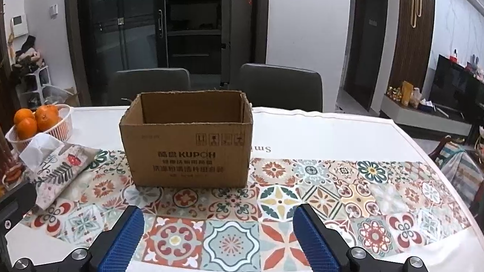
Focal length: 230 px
Input: In the camera view, which way is the fabric tissue pouch from the patterned cloth located at <389, 209>: left or right?
A: right B: left
Output: B: left
Input: Compared with the patterned cloth located at <389, 209>, is the brown cardboard box located at <180, 138> down or up in the picture?
A: up B: down
Output: A: up
Input: With respect to the picture, does the fabric tissue pouch head down or up to reach the patterned cloth located at <389, 209>?
A: down B: up
Output: A: down
Input: If the gripper fingers can only open to 4 inches, is the brown cardboard box located at <180, 138> too wide to fit between them?
A: Yes B: No
Output: A: Yes
Input: Taking the brown cardboard box located at <180, 138> as reference, does the patterned cloth located at <389, 209> lie to the right or left of it in the picture?
A: left B: right
Output: B: right
